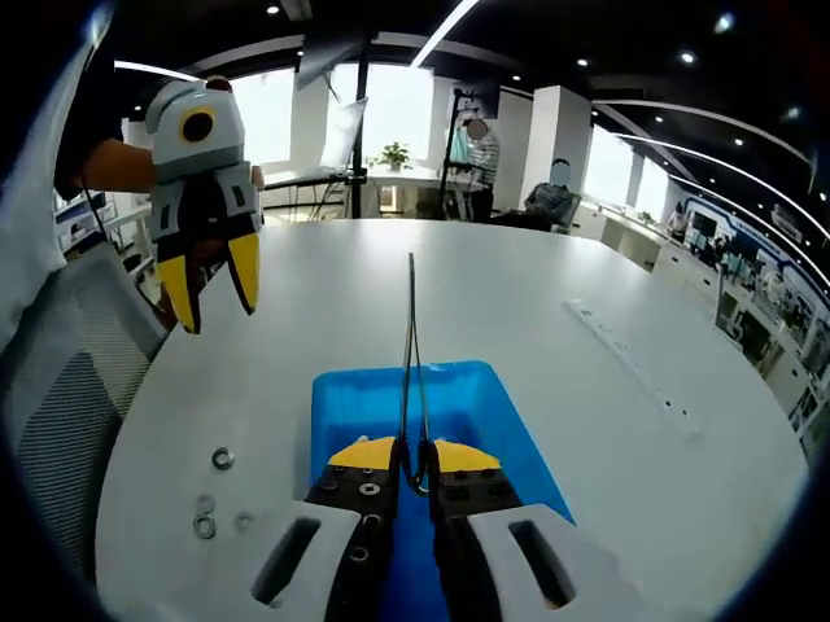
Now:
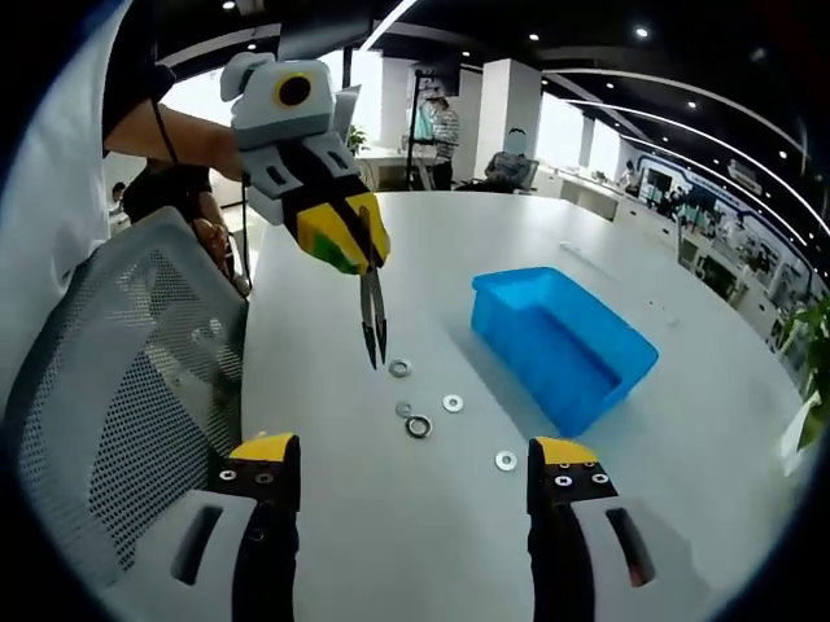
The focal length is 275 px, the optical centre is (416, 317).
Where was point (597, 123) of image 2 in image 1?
[646, 161]
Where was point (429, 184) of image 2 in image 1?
[466, 211]
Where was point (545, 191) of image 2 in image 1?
[587, 228]
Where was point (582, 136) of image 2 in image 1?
[631, 174]
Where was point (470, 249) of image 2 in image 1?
[423, 304]
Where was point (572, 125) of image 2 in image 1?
[621, 161]
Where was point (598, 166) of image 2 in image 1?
[645, 206]
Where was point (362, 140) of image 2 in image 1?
[404, 159]
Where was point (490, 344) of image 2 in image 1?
hidden
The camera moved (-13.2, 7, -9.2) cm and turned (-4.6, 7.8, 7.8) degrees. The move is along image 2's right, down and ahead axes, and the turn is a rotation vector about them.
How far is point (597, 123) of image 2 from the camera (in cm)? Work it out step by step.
Match in image 1: (646, 161)
Lens distortion: too large to triangulate
Estimated depth ≈ 378.9 cm
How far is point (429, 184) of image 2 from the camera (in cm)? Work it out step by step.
Match in image 1: (466, 211)
Lens distortion: too large to triangulate
Estimated depth ≈ 227.1 cm
